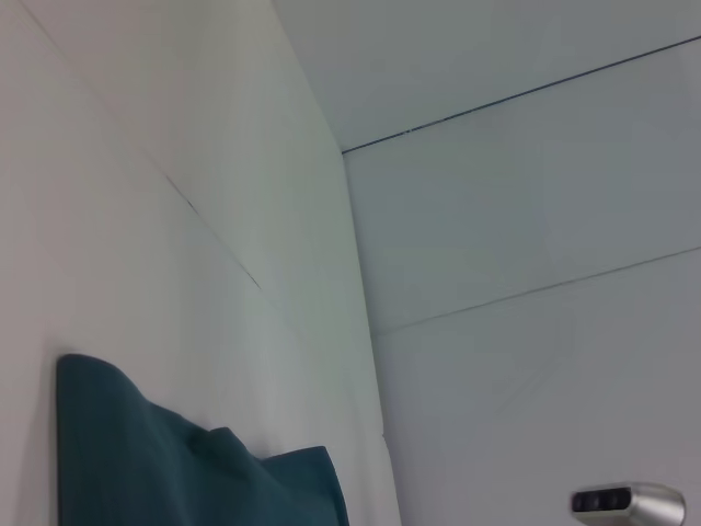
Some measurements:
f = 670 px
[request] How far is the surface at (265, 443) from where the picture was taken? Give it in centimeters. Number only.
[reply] 51.8
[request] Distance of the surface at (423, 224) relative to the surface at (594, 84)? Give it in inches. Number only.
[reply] 15.6
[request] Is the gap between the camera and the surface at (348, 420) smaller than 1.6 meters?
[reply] yep
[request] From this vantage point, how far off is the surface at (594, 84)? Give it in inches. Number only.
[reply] 47.3
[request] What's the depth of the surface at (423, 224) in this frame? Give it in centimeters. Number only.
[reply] 117.1
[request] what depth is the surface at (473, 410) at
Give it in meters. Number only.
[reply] 0.993
